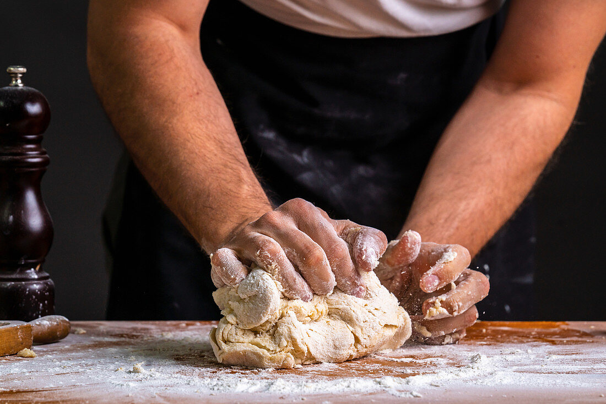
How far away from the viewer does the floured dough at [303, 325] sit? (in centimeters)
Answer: Roughly 97.6 centimeters from the viewpoint.
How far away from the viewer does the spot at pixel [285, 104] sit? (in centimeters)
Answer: Roughly 130.3 centimeters from the viewpoint.
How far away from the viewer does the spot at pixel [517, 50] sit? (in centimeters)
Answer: Roughly 131.6 centimeters from the viewpoint.
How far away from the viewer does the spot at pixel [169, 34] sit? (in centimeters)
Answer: Roughly 119.0 centimeters from the viewpoint.
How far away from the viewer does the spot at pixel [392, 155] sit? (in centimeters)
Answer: Roughly 135.6 centimeters from the viewpoint.
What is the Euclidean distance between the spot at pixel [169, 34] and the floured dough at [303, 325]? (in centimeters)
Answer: roughly 42.8 centimeters
